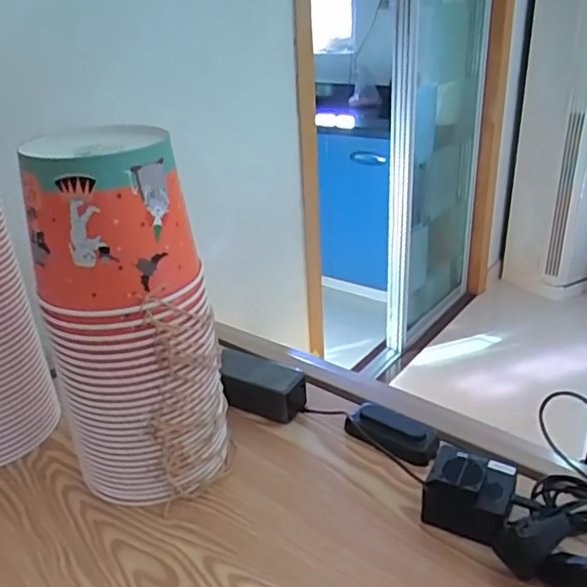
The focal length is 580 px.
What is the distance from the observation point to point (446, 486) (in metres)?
0.54

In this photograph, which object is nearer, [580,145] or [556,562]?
[556,562]

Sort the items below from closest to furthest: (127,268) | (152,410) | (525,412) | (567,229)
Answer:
(127,268)
(152,410)
(525,412)
(567,229)

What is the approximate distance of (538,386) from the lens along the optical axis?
2.11 m

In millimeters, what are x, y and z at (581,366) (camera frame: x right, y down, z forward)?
(1079, 275, 2192)

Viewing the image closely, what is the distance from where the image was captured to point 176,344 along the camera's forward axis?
540 millimetres

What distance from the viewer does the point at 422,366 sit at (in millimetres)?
2139

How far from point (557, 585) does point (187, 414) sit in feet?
1.19

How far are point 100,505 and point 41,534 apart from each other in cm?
6.0

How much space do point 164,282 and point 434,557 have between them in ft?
1.16

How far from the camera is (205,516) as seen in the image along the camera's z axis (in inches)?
23.31

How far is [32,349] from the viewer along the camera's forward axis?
66.3 centimetres

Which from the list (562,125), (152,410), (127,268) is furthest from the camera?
(562,125)

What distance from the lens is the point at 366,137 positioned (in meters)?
2.31

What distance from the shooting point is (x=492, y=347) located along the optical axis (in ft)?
7.50

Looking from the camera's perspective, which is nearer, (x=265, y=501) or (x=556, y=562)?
(x=556, y=562)

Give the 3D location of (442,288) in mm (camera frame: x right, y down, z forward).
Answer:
(652, -20, 2560)

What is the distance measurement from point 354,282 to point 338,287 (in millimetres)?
90

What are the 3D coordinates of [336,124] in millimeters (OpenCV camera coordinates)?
(172, -681, 2353)

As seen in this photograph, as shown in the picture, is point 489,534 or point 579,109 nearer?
point 489,534

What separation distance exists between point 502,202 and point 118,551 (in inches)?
99.64

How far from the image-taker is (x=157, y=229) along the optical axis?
510 mm

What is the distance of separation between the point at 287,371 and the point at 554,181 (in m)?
2.13
